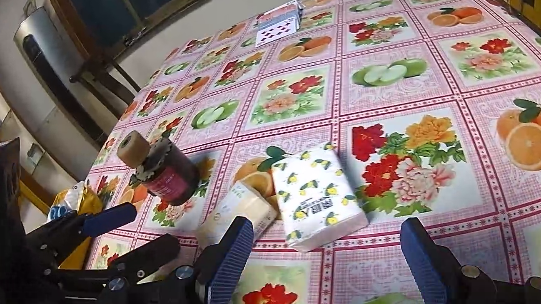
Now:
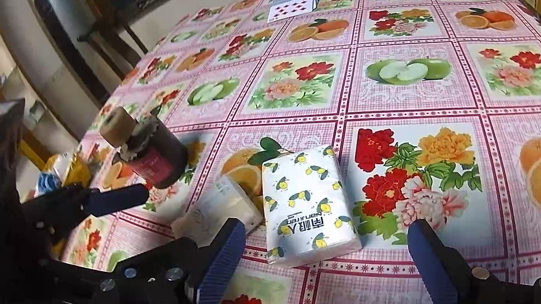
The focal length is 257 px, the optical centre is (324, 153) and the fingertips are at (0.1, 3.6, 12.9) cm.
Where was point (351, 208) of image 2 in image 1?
[354, 191]
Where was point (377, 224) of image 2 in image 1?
[379, 202]
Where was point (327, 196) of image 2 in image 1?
[333, 181]
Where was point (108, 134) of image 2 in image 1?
[125, 155]
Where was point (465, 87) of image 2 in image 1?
[441, 79]
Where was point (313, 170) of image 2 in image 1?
[318, 163]
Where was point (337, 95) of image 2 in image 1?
[329, 101]
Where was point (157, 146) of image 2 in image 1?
[171, 164]
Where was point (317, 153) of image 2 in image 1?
[319, 149]
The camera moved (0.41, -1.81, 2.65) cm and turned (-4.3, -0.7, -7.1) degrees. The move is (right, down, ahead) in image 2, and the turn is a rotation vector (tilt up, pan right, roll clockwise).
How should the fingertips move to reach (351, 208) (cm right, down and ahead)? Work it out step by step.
In image 1: (354, 191)
Lens distortion: small
With the camera's turn undone = (354, 191) rotated by (4.3, 0.7, 7.1) degrees = (353, 175)
Parallax in y = 175 − 208 = -33 px
Pixels from centre = 175 − 153 = 22 px
Depth = (focal length × move down − pixels from centre × move ahead) / parallax = (257 × (-1.81) − 22 × 2.65) / (-33) = (-465.17 − 58.3) / (-33) = -523.47 / (-33) = 15.9 cm
Right of the camera = (x − centre x) × depth / focal length = (351 − 324) × 15.9 / 257 = 1.7 cm
Down from the camera = (y − centre y) × depth / focal length = (208 − 153) × 15.9 / 257 = 3.4 cm
Offset = (right, down, depth) − fingertips = (1.7, 3.4, 15.9) − (0.1, 3.6, 12.9) = (1.6, -0.2, 3.0) cm
Between the fingers? no
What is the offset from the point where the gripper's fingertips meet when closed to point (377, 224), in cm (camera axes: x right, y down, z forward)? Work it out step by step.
In image 1: (379, 202)
Lens distortion: small
With the camera's turn undone = (379, 202) rotated by (4.3, 0.7, 7.1) degrees = (376, 189)
Parallax in y = 189 − 224 = -35 px
Pixels from centre = 189 − 153 = 36 px
Depth = (focal length × move down − pixels from centre × move ahead) / parallax = (257 × (-1.81) − 36 × 2.65) / (-35) = (-465.17 − 95.4) / (-35) = -560.57 / (-35) = 16.0 cm
Right of the camera ≈ 3.4 cm
Down from the camera ≈ 4.7 cm
Offset = (right, down, depth) − fingertips = (3.4, 4.7, 16.0) − (0.1, 3.6, 12.9) = (3.3, 1.1, 3.1) cm
Between the fingers? no
